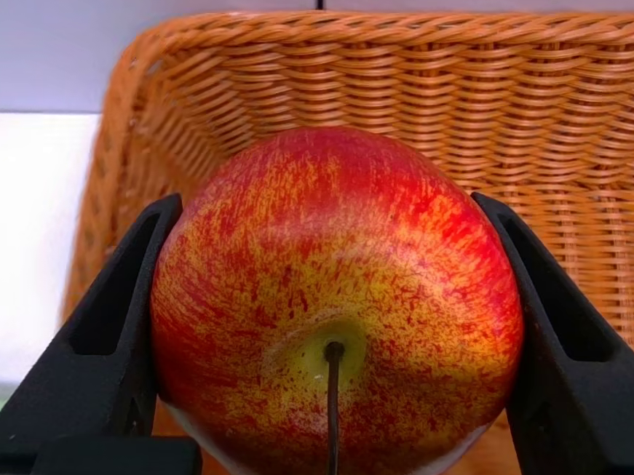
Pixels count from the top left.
- Along the viewing direction, how far away is the spot at [306, 29]? No need to be exact. Answer in a sentence.
- The spot at [306, 29] sits about 7 inches away.
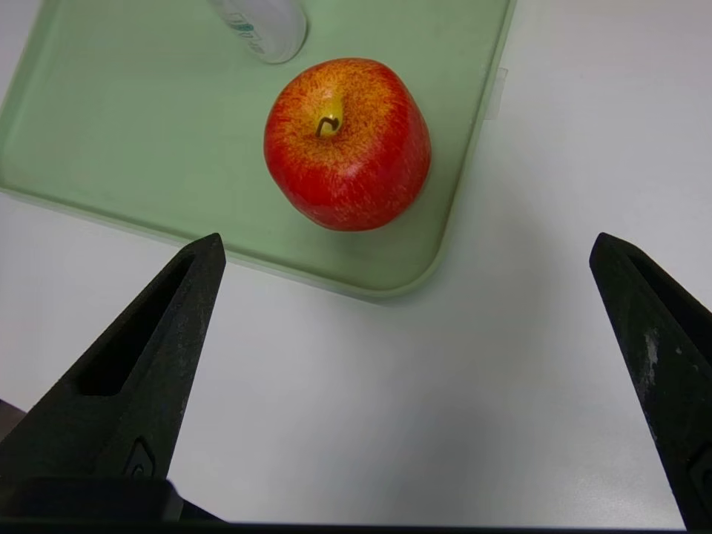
- Along the viewing direction, how far away is the spot at [83, 224]? No need to be exact. Answer in a sentence.
- The spot at [83, 224] sits about 14 inches away.
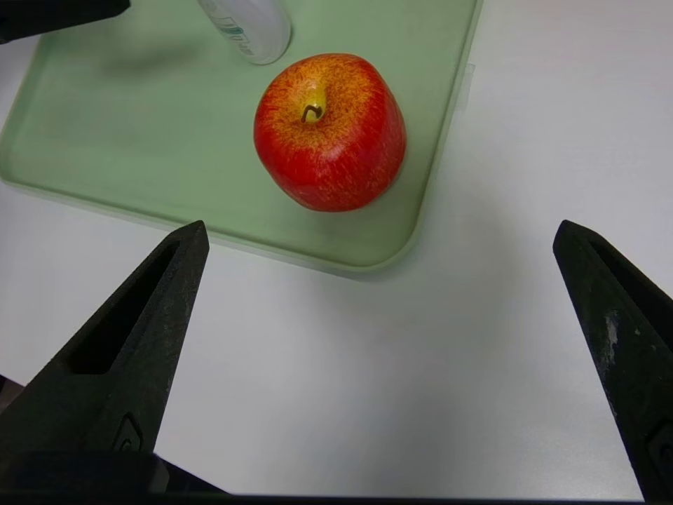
- Along the viewing direction, how far away is the spot at [553, 141]? No need to be exact. Answer in a sentence.
- The spot at [553, 141] sits about 10 inches away.
